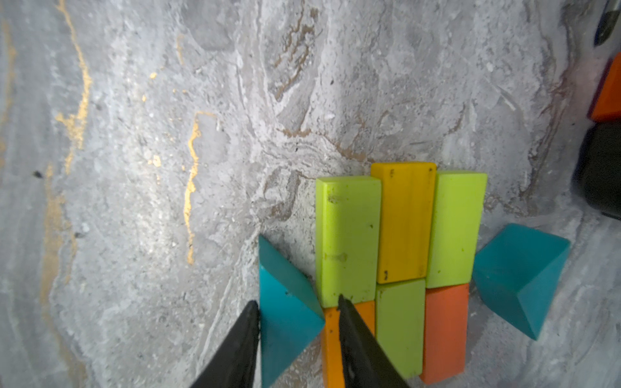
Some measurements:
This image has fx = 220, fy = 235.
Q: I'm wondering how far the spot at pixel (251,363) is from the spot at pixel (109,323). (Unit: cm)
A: 7.9 centimeters
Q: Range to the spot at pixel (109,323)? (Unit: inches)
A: 4.1 inches
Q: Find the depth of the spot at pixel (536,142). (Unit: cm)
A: 13.9 centimeters
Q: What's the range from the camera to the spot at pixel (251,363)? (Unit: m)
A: 0.080 meters
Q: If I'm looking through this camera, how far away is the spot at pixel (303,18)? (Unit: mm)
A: 97 millimeters
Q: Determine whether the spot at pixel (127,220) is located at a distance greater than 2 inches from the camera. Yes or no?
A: yes
